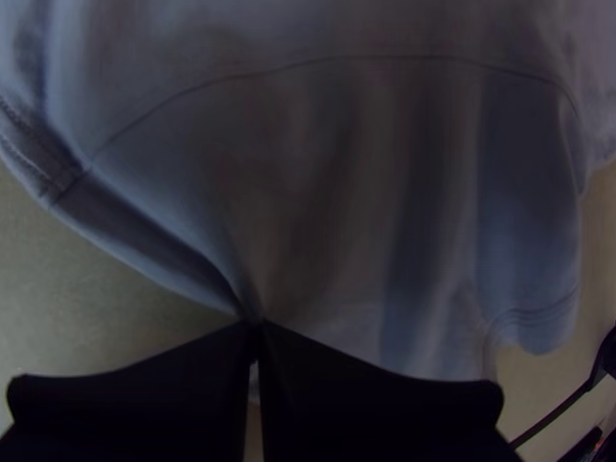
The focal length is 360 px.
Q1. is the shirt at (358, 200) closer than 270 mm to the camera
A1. Yes

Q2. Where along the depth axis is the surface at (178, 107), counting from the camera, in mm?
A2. 88

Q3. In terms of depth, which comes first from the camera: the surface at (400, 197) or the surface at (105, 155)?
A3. surface at (105, 155)

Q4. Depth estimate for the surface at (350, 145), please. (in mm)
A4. 103

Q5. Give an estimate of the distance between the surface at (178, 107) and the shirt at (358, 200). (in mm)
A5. 60

